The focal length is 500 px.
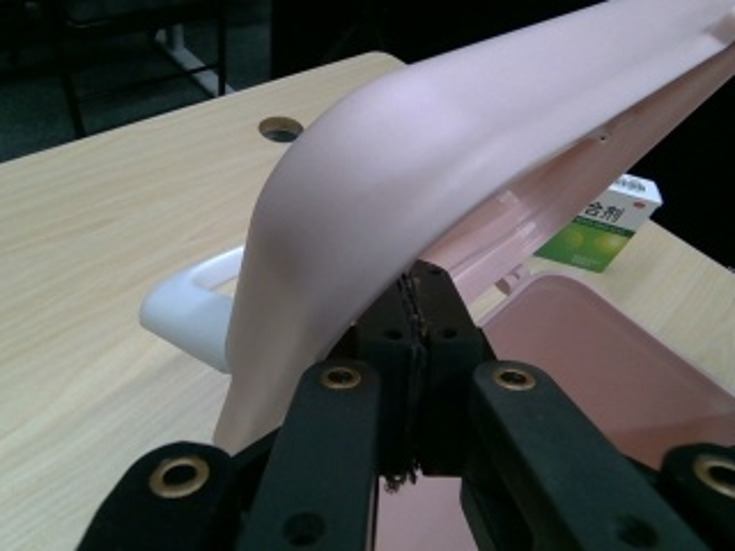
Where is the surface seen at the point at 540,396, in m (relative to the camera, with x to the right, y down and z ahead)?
(0.024, 0.017, 0.070)

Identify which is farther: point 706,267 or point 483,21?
point 483,21

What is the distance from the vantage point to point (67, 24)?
3.366ft

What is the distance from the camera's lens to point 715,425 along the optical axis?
0.263 m

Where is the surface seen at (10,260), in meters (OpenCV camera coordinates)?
(-0.270, -0.011, 0.365)

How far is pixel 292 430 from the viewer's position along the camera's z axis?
0.204 feet

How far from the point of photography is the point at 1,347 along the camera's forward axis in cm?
32.1

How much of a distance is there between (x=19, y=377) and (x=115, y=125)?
1371 millimetres

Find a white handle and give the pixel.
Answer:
(191, 304)

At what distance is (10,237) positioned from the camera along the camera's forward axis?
0.379 meters

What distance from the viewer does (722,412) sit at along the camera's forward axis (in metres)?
0.257

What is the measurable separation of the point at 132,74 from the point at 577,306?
1784mm

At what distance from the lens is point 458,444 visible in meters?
0.084

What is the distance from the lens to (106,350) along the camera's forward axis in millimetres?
335

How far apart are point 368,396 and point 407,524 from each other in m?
0.267

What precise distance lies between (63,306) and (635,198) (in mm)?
454

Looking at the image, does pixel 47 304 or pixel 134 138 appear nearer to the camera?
pixel 47 304

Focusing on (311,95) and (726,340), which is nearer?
(726,340)
